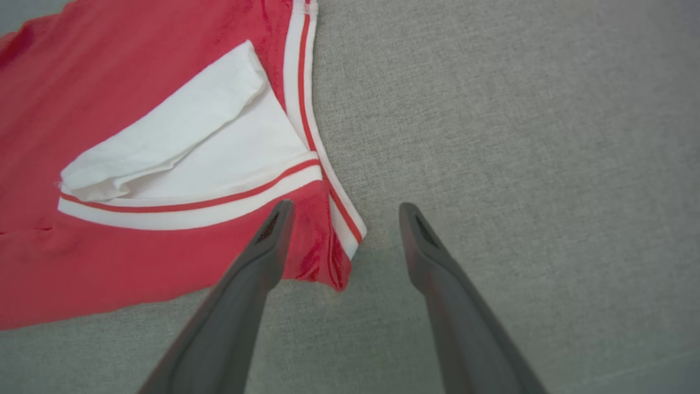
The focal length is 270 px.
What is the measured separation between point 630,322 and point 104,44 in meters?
0.341

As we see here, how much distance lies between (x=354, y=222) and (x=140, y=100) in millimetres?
152

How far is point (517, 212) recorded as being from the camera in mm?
130

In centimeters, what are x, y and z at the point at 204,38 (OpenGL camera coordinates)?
(-8.8, 9.5, -16.2)

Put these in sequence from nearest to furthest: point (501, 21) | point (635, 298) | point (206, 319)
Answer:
point (206, 319) → point (635, 298) → point (501, 21)

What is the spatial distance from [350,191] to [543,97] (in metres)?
0.112

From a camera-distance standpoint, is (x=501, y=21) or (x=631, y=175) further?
(x=501, y=21)

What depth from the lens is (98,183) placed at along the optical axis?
0.141 metres

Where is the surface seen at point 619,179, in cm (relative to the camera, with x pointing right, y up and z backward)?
(13.2, 0.7, -12.6)

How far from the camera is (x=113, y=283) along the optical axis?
0.489ft

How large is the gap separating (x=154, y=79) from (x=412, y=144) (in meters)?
0.162

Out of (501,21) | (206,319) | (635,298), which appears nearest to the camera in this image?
(206,319)

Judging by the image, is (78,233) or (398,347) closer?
(398,347)

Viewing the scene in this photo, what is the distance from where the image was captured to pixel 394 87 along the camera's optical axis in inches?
5.83

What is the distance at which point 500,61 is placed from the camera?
143 mm

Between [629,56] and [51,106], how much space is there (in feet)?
1.165

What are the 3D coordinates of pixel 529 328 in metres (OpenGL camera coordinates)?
(0.085, -0.063, -0.123)

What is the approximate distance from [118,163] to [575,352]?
252 millimetres

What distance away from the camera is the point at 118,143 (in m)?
0.151

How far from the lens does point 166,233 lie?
148 millimetres

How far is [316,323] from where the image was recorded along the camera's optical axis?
5.31 inches

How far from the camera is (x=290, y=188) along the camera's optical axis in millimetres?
140

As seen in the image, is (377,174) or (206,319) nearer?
(206,319)
